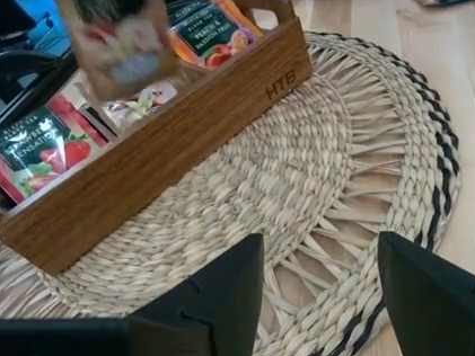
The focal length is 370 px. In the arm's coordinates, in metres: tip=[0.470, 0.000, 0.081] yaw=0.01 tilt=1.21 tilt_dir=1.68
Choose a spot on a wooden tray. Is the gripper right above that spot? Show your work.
Wooden tray: pixel (51, 228)
Going straight down, the gripper lands at: (355, 355)
Gap right in the picture ≈ -0.164 m
Gap up in the picture ≈ 0.075 m
Picture right, in the arm's axes = (cos(yaw), sin(yaw)) = (cos(0.01), sin(0.01)) = (1.000, 0.010)
Picture up, in the arm's axes = (-sin(yaw), cos(yaw)) = (-0.010, 1.000)
Move = gap right × picture right + gap up × picture up = -0.164 × (1.000, 0.010) + 0.075 × (-0.010, 1.000) = (-0.165, 0.073) m
Target = tip + move = (0.470, 0.000) + (-0.165, 0.073) = (0.305, 0.073) m
Length of the move = √((-0.165)² + 0.073²) = 0.180 m
Lined up (within 0.02 m)? 0.180 ≥ 0.02, so no
